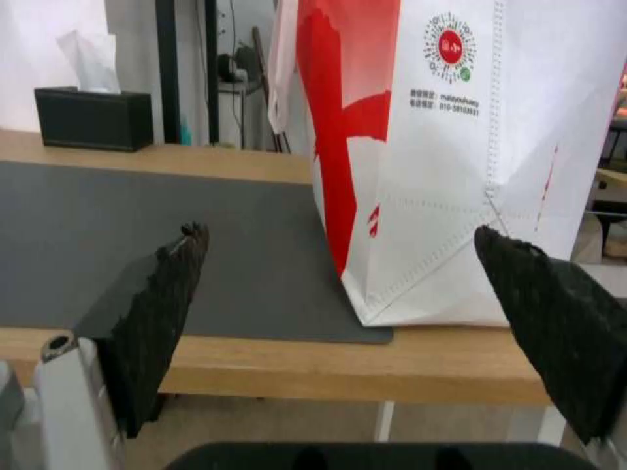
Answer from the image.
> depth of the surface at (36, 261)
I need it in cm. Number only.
37.2
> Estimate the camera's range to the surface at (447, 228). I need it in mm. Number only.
282
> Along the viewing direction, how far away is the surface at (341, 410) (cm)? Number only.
125.7
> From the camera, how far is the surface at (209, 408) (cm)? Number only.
119.9
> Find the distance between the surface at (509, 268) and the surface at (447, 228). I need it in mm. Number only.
181
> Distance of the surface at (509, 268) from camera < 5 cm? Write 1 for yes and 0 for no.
0
